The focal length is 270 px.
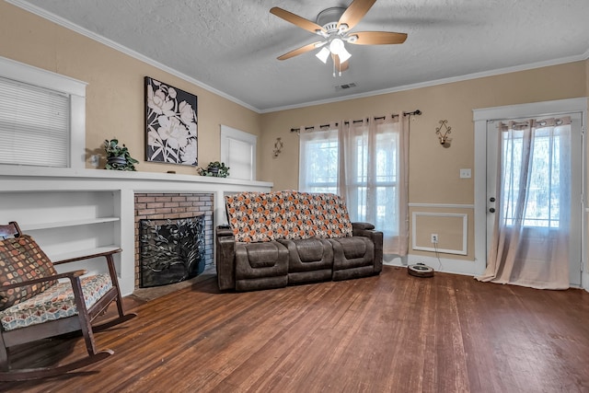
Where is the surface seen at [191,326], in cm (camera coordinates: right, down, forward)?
(-79, 100, 204)

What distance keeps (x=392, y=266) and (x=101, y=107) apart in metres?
3.96

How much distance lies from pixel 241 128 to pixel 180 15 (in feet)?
7.28

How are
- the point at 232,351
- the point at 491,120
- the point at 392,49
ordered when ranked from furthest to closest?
the point at 491,120 → the point at 392,49 → the point at 232,351

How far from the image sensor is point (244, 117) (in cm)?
451

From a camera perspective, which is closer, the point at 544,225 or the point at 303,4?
the point at 303,4

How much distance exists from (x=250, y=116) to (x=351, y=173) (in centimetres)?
203

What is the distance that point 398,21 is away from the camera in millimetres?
2326

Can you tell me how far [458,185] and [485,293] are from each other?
1.34m

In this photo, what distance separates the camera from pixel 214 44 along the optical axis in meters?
2.71

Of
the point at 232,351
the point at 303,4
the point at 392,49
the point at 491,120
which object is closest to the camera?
the point at 232,351

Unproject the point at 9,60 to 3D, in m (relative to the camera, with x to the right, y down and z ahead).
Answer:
(-2.19, -1.05, 2.05)

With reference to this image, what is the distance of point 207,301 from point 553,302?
3289 millimetres

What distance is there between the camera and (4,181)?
6.20 ft

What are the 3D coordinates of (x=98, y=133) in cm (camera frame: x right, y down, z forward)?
(-191, -61, 259)

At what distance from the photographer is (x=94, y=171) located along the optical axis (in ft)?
7.61

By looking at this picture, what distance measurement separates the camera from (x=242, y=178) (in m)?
4.50

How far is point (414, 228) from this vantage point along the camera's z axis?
369 cm

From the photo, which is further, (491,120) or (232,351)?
(491,120)

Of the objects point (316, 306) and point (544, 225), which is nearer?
point (316, 306)

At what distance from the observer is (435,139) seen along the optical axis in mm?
3572

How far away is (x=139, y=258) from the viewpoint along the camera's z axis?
281 cm

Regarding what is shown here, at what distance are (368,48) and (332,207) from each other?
77.7 inches
